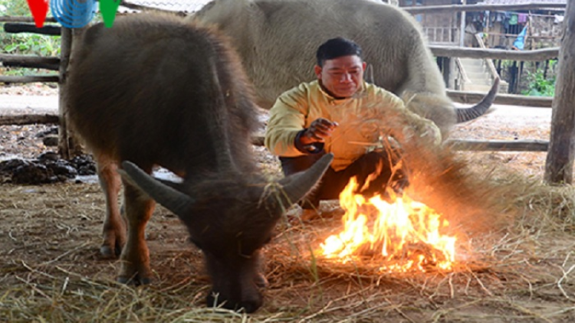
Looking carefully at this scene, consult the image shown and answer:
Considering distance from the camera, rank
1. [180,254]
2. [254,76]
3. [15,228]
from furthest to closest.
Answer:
[254,76] > [15,228] > [180,254]

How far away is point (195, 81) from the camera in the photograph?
372 cm

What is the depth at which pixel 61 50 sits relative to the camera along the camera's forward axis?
8.77 meters

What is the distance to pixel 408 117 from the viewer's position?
4230mm

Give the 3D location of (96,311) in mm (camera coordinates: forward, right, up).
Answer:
(3205, -989, -782)

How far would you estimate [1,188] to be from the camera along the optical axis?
701cm

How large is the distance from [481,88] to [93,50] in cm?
1780

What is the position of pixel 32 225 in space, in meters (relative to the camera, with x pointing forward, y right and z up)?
(5.46, -2.25, -0.57)

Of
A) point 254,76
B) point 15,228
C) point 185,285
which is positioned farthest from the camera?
point 254,76

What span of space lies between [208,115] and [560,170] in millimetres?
5006

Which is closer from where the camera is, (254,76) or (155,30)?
(155,30)

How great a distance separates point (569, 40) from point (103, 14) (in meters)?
5.02

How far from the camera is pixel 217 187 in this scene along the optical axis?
3.09 m

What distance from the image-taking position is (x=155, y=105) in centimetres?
378

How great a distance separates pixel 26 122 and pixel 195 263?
5.41 m

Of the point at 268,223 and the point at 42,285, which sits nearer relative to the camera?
the point at 268,223

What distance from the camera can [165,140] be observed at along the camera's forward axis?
3.68m

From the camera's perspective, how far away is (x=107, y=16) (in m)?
4.80

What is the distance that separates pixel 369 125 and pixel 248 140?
0.92 m

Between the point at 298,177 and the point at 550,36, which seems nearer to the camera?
the point at 298,177

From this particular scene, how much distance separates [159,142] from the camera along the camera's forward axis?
3.71 meters

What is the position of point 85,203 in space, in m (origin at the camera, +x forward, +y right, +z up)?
(6.35, -2.08, -0.44)

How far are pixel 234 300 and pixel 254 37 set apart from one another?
5.58m
